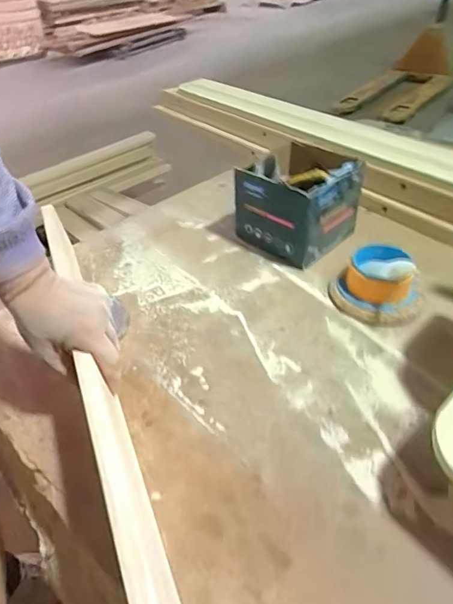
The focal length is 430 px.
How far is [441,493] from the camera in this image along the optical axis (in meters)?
0.378

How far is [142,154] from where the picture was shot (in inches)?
89.55

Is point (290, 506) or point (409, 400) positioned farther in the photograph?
point (409, 400)

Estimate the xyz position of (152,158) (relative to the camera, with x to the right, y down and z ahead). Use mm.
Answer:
(-400, -778, 2285)

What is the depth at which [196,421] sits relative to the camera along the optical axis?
1.439 ft

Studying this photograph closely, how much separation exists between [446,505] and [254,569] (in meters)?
0.165

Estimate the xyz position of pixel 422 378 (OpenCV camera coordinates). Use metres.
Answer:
(0.204, 0.078, 0.464)

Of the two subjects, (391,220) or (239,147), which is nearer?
(391,220)

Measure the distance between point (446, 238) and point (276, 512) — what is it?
46.4 centimetres

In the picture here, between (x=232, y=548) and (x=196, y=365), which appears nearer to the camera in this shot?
(x=232, y=548)

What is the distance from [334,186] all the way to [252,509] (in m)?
0.385

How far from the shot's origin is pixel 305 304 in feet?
1.808

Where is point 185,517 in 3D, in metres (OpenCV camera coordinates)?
(-0.034, 0.179, 0.373)

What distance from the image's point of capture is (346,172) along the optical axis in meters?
0.560

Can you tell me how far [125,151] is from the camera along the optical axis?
226.0cm

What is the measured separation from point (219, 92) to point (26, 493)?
0.893m

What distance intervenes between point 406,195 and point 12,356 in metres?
0.596

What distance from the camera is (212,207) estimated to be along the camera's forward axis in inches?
29.67

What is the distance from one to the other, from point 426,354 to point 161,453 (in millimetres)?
301

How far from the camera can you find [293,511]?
37.3cm

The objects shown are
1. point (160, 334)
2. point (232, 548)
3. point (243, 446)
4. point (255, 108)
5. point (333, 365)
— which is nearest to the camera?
point (232, 548)

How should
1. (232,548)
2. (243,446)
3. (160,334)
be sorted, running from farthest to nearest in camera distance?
(160,334) → (243,446) → (232,548)

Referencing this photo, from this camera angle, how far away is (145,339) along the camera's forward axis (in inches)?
20.64
